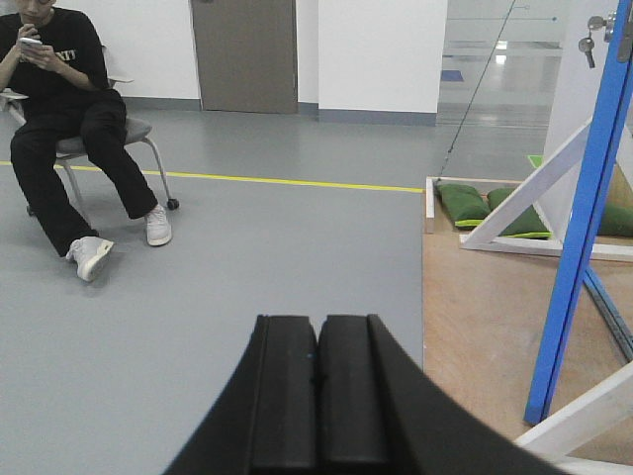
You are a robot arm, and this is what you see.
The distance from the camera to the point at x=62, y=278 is 1.91 m.
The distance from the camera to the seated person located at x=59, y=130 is 2.08 m.
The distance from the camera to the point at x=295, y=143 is 3.56 m.
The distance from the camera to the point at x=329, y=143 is 3.55 m.
